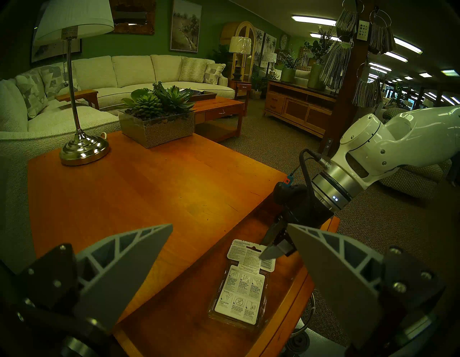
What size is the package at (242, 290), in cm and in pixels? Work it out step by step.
Physical size ≈ 16.1 cm
Opposite edges: (232, 324), (258, 244)
Apparent size = √((258 − 232)² + (324 − 244)²) = 84 px
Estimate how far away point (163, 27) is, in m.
2.613
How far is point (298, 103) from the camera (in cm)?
265.9
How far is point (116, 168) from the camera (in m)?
0.432
